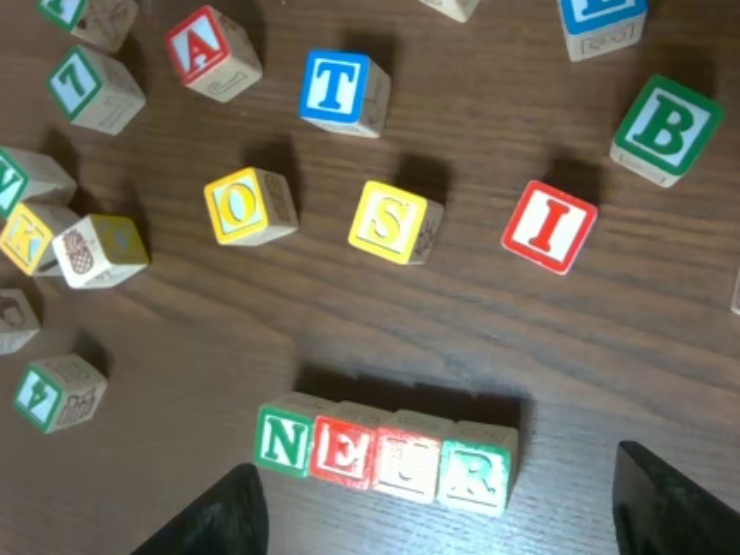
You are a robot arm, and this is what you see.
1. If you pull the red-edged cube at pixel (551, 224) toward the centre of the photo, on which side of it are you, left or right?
left
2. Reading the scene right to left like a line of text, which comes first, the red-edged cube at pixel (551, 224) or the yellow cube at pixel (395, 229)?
the red-edged cube
